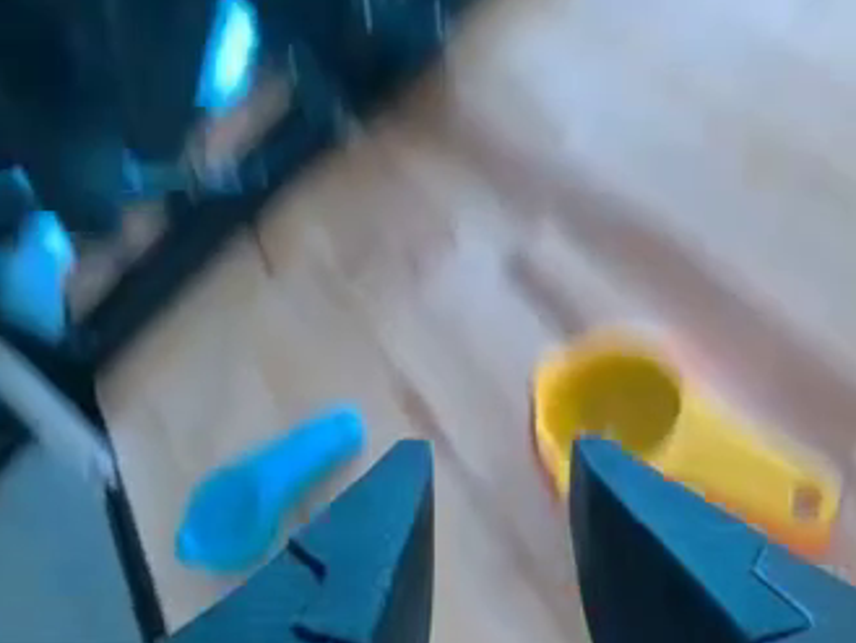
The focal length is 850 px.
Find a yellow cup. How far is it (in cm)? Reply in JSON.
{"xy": [675, 441], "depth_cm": 36.1}
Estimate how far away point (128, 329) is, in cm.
72.3
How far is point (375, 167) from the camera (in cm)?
65.6
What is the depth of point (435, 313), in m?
0.553
